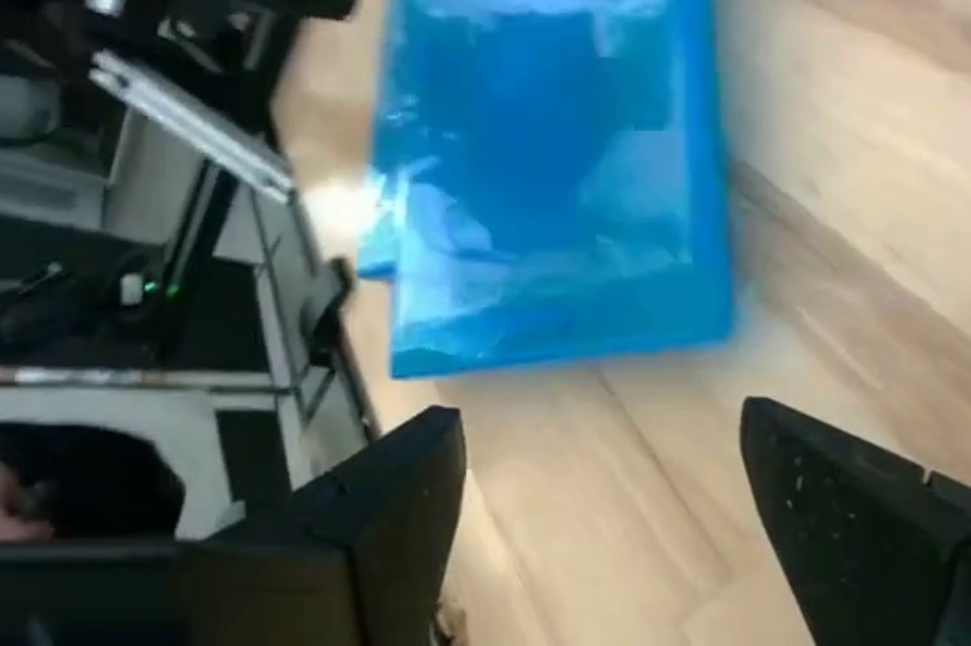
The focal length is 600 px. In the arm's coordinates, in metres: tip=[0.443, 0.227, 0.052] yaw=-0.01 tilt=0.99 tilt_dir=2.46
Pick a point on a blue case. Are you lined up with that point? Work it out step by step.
Blue case: pixel (551, 170)
Spot straight below the gripper: (757, 423)
Offset right in the picture ~ -0.049 m
Offset up in the picture ~ 0.074 m
Picture right, in the arm's axes = (cos(yaw), sin(yaw)) = (cos(-0.01), sin(-0.01)) = (1.000, -0.010)
Picture up, in the arm's axes = (-sin(yaw), cos(yaw)) = (0.010, 1.000)
Move = offset right * picture right + offset up * picture up = -0.049 * (1.000, -0.010) + 0.074 * (0.010, 1.000) = (-0.048, 0.074) m
Goal = tip + move = (0.443, 0.227) + (-0.048, 0.074) = (0.395, 0.301) m
Length of the move = sqrt((-0.048)**2 + 0.074**2) = 0.088 m
Lined up (within 0.02 m)? 0.088 >= 0.02, so no
